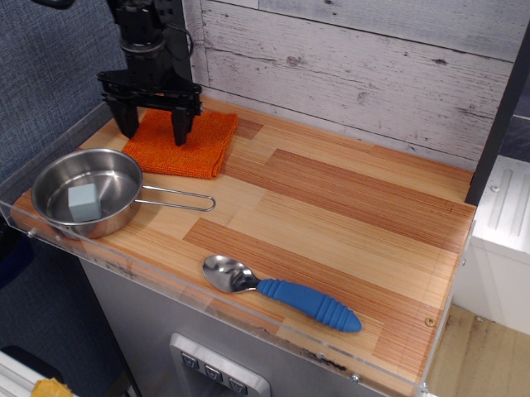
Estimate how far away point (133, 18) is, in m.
0.42
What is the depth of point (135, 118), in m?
0.53
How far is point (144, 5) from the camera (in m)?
0.41
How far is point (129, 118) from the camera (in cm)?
51.2
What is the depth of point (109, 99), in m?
0.48
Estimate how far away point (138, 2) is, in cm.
41.9
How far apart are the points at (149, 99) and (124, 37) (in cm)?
7.1
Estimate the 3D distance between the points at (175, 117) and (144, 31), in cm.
8.9
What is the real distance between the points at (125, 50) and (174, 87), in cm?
5.8
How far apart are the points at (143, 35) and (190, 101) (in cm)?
7.8
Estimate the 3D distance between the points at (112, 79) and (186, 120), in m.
0.08
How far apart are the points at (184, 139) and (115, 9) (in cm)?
13.7
